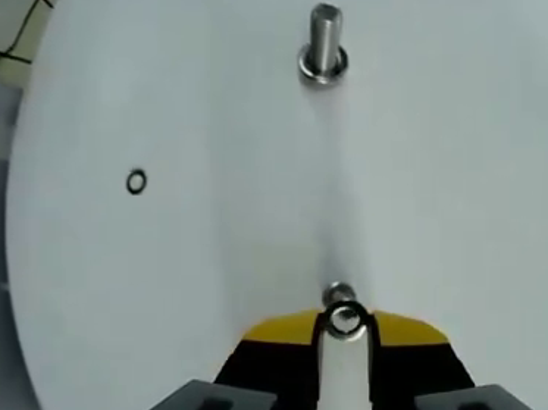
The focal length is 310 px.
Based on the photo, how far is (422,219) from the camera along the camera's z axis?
0.190 meters

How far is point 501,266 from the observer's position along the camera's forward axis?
176mm

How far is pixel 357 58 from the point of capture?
0.219m

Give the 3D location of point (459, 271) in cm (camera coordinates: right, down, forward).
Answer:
(12.2, 4.7, 18.0)

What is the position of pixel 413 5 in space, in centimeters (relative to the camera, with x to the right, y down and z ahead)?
(12.3, -18.7, 22.6)

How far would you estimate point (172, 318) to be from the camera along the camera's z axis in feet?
0.642

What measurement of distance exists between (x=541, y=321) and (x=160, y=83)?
1.181 ft

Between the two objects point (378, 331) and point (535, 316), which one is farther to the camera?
point (535, 316)

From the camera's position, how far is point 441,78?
20.8cm

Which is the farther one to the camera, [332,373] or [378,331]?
[332,373]

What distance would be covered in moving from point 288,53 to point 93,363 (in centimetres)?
29.2

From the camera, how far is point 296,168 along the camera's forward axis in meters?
0.206

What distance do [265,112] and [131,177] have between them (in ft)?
0.365

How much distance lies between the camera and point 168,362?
0.190m

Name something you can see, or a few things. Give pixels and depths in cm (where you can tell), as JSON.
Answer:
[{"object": "small washer", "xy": [347, 321]}, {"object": "shiny ring", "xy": [322, 78]}, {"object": "small bolt", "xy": [337, 293], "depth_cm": 18.6}]

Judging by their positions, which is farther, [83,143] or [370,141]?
[83,143]

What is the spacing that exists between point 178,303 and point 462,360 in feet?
0.643

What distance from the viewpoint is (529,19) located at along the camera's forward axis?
0.213 meters
